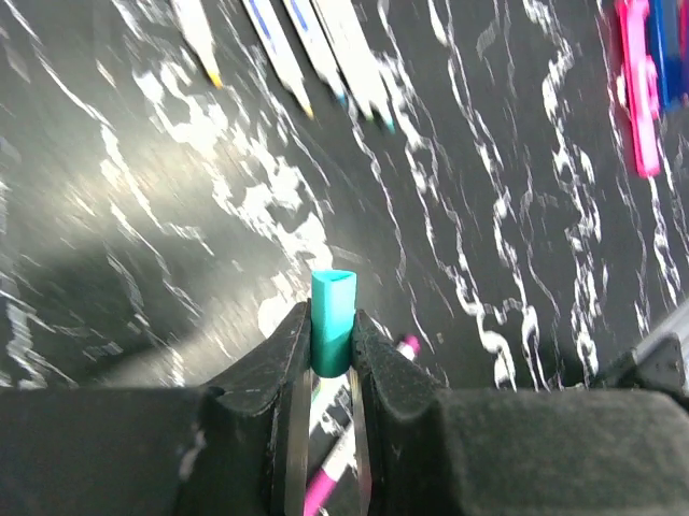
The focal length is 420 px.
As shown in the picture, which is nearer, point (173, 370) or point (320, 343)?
point (320, 343)

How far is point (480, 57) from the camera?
30.6 cm

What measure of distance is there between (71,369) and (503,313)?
0.950 feet

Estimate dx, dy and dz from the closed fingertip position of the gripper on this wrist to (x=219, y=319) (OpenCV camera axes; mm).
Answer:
(-61, 13, 78)

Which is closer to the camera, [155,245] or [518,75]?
[155,245]

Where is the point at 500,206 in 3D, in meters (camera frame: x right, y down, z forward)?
(0.126, -0.041, 0.324)

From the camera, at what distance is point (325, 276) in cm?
11.6

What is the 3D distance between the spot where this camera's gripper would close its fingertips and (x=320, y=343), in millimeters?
30

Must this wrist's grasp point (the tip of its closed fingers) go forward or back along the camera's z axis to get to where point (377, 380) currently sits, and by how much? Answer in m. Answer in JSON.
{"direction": "back", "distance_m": 0.068}

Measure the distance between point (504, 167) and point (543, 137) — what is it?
5.3 cm

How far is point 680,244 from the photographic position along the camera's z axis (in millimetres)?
461

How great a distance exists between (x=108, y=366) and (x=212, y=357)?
0.164 ft

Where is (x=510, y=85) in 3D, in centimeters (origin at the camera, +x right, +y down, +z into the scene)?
(13.4, -13.5, 32.3)

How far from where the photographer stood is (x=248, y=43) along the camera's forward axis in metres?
0.227

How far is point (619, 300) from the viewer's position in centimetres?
40.9

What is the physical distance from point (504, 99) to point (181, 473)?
348 mm

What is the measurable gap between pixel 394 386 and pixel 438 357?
238 millimetres

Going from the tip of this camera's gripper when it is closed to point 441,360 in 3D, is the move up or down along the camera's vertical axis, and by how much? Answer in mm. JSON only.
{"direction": "down", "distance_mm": 53}

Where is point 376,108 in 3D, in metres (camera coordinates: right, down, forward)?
(0.025, -0.095, 0.262)

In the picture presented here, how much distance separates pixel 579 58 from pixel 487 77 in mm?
118

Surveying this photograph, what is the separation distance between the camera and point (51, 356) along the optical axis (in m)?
0.191

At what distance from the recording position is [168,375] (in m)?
0.216

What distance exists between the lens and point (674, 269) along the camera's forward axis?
0.457 metres

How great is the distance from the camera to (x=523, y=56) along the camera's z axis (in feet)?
1.077

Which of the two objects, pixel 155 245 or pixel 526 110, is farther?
pixel 526 110

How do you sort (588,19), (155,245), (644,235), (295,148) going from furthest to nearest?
1. (644,235)
2. (588,19)
3. (295,148)
4. (155,245)

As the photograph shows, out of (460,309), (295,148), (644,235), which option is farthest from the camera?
(644,235)
